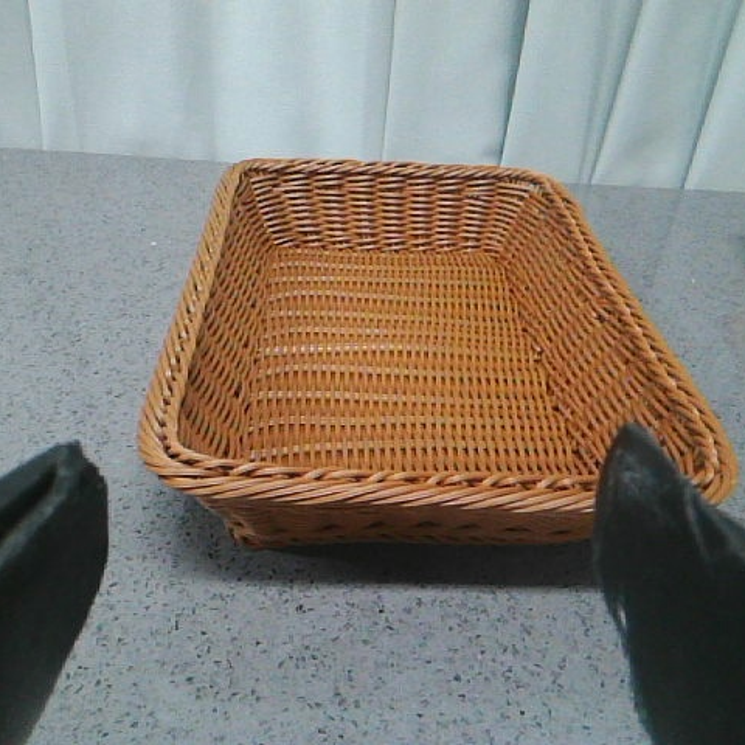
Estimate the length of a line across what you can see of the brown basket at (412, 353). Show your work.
True size ≈ 24.3 cm
Edge pixels: (162, 354), (667, 348)
Size in the image = √((667 - 162)² + (354 - 348)²) = 505 px
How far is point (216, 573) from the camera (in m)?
0.323
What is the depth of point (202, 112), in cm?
70.7
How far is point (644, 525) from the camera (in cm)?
9.1
